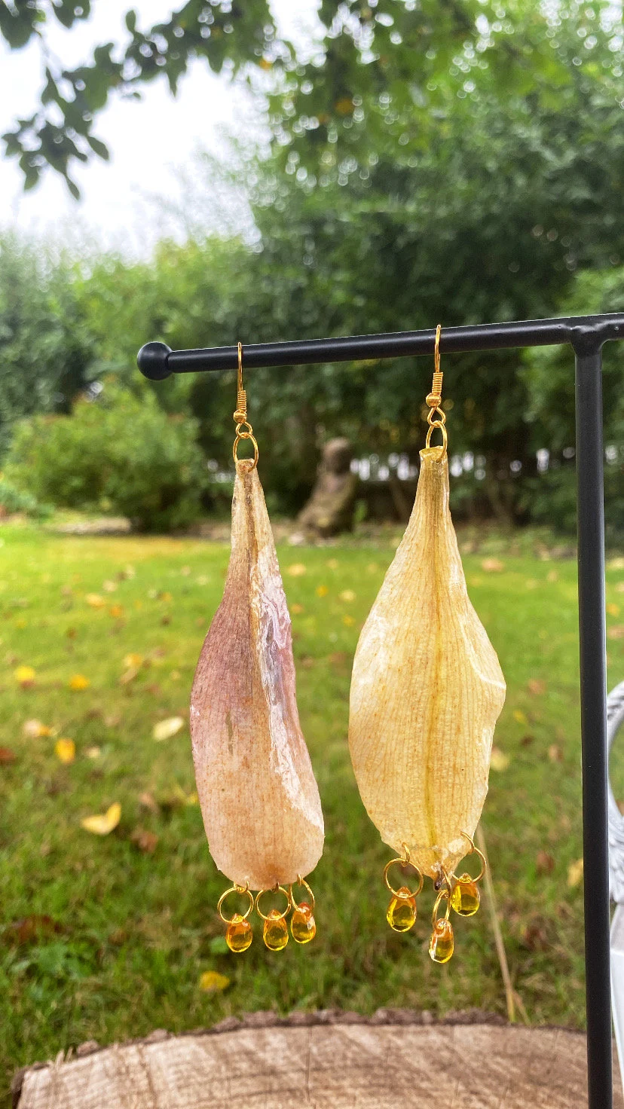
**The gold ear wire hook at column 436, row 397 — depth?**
Approx. 0.158 m.

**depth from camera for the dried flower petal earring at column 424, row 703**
Approx. 0.158 m.

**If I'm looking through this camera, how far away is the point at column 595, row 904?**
Approx. 0.164 m.

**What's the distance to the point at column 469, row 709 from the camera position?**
Approx. 0.159 m.

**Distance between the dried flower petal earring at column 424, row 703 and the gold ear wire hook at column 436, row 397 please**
Approx. 0.053 m.

